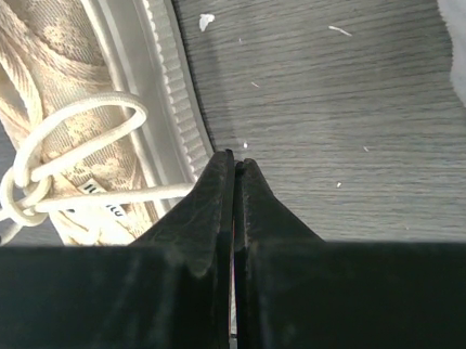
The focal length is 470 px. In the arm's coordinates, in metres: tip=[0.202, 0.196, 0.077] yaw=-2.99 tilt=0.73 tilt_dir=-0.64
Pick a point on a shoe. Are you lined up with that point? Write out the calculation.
Shoe: at (53, 24)
Spot straight below the gripper: (320, 104)
Offset right in the image ≈ -0.087 m
Offset up in the image ≈ 0.037 m
Image right, in the arm's axes = (cos(yaw), sin(yaw)) = (cos(-2.99), sin(-2.99)) = (-0.989, -0.151)
Image up, in the arm's axes = (-sin(yaw), cos(yaw)) = (0.151, -0.989)
Move = offset right * image right + offset up * image up = -0.087 * (-0.989, -0.151) + 0.037 * (0.151, -0.989) = (0.092, -0.023) m
Goal = tip + move = (0.202, 0.196) + (0.092, -0.023) = (0.294, 0.173) m
Distance to move = sqrt(0.092^2 + (-0.023)^2) = 0.095 m
Lined up (within 0.02 m)? 0.095 >= 0.02, so no
